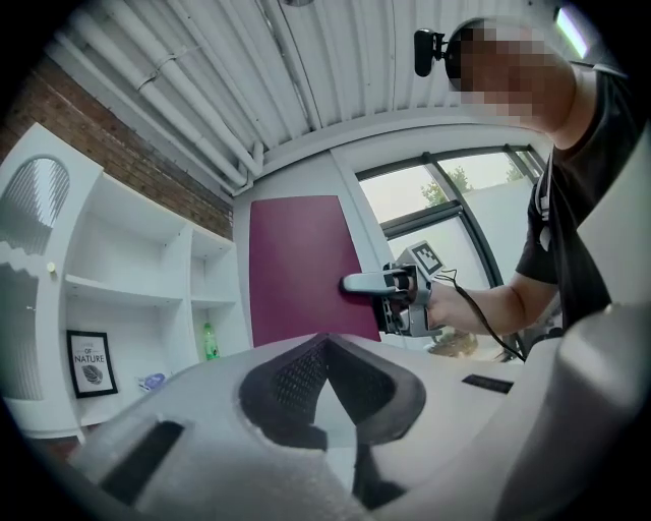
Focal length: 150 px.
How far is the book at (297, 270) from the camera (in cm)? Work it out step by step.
Real span: about 15.8 cm
Edge pixels: (249, 273), (360, 267)
Span in the image = sqrt((360 - 249)^2 + (273 - 267)^2) = 111 px
Depth = focal length * real span / span in the image = 150 * 15.8 / 111 = 21.4 cm
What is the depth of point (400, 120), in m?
1.095
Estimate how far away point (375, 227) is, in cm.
101.2
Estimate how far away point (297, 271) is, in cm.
20.7
